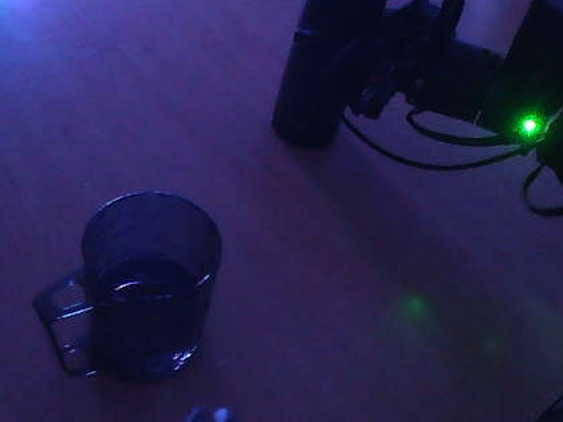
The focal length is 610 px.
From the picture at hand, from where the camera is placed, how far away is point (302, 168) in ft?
1.808

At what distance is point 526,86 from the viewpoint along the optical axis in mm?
413

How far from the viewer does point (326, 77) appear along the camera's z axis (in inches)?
20.06

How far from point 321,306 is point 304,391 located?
2.75 inches

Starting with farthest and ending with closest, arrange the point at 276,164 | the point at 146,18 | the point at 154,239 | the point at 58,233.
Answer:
the point at 146,18 > the point at 276,164 > the point at 58,233 > the point at 154,239

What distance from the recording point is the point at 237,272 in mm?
459

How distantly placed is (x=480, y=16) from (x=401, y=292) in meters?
0.502

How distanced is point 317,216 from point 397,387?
0.156 meters

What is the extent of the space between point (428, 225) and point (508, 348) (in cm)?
12.1

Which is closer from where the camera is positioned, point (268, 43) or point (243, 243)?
point (243, 243)

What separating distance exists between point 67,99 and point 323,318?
0.307 meters

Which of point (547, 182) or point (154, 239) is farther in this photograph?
point (547, 182)

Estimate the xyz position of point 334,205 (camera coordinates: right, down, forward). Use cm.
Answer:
(4.6, -0.5, 52.7)

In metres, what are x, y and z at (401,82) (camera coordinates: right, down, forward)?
(0.091, -0.098, 0.461)

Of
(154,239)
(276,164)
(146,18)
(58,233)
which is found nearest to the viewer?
(154,239)

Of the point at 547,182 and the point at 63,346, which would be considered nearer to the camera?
the point at 63,346

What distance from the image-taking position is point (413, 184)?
0.567m

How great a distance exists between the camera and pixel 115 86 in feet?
1.889

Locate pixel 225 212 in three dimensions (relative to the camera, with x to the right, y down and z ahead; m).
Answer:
(-0.046, 0.001, 0.497)

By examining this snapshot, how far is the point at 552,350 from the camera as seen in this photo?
470mm

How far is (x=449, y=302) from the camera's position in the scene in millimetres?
481

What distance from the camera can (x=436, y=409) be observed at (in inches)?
16.42

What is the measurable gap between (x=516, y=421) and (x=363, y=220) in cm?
18.9
